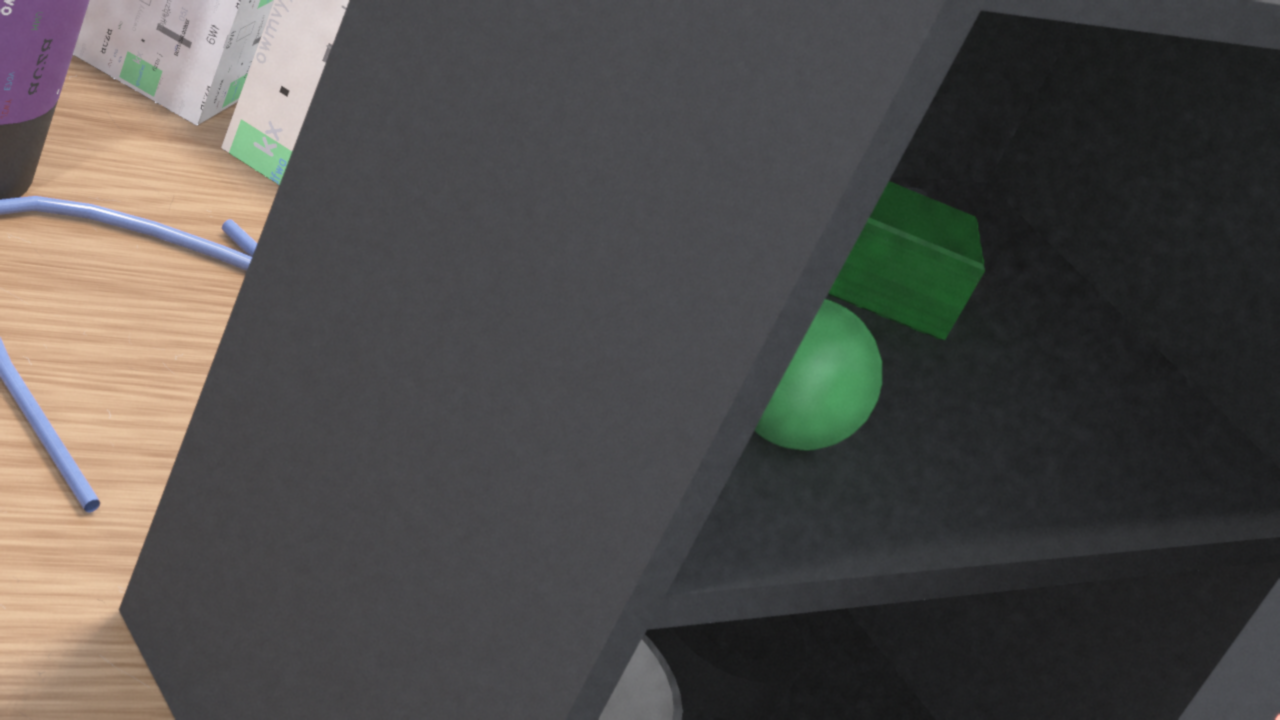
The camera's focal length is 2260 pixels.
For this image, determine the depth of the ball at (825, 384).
571 millimeters

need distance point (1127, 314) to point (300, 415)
289 millimeters

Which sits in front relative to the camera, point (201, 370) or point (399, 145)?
Point (399, 145)

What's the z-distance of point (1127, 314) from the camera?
754 millimeters

